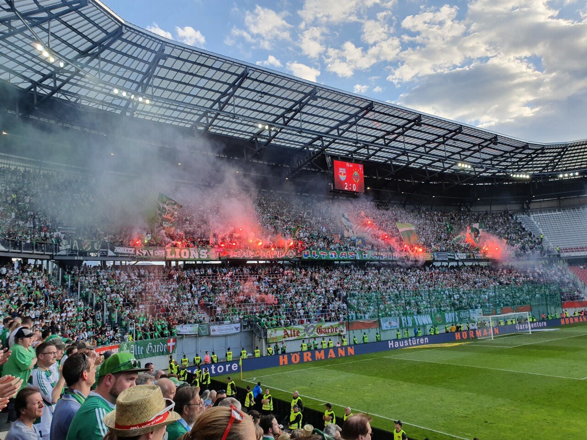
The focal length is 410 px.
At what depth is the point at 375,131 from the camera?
36531 mm

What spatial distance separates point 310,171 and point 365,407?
31.8 meters

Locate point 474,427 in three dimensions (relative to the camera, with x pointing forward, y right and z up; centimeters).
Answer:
(1219, 536, -614)

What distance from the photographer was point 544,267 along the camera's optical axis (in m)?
51.8

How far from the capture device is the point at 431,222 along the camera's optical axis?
52750 mm

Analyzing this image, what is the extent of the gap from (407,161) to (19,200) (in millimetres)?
33235

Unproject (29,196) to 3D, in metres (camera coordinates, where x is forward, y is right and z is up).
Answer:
(26.09, -16.72, 1.46)

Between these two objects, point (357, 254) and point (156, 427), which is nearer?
point (156, 427)

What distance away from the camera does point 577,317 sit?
128ft

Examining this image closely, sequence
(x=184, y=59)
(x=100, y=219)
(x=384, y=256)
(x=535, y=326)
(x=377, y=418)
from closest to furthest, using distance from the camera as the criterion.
(x=377, y=418)
(x=184, y=59)
(x=100, y=219)
(x=535, y=326)
(x=384, y=256)

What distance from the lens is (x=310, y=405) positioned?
15.5 metres

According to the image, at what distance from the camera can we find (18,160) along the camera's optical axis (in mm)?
28938

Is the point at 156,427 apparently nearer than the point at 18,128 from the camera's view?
Yes

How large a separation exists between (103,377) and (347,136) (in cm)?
3574

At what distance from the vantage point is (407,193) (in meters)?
53.3

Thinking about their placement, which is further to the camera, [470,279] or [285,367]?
[470,279]

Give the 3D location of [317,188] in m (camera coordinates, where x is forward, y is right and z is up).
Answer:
(45.72, 2.62, 3.48)

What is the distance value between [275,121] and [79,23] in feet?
51.2

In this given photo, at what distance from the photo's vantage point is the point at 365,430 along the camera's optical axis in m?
3.60

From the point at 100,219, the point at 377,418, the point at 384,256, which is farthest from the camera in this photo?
the point at 384,256

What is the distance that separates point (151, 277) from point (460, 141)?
99.2ft

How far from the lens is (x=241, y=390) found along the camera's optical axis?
16.0m

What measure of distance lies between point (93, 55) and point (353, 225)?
96.6 feet
